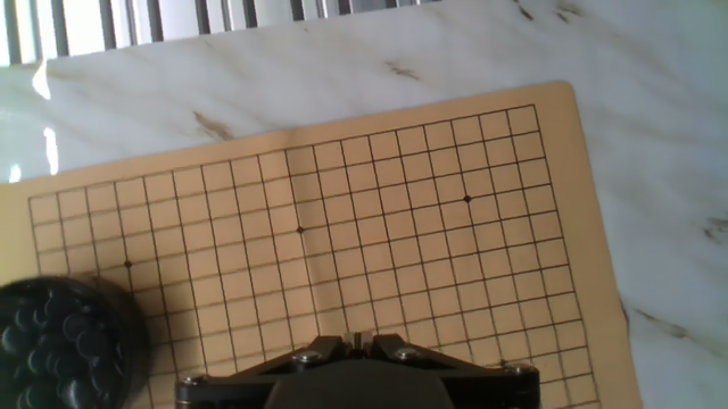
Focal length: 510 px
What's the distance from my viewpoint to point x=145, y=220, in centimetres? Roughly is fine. 42 centimetres
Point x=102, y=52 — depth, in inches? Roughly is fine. 17 inches
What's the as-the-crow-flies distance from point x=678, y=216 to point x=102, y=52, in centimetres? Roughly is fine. 50 centimetres
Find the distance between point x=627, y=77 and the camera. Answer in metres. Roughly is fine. 0.44 metres
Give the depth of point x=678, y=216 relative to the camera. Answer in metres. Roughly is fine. 0.43 metres
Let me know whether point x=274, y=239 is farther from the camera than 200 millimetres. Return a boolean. true
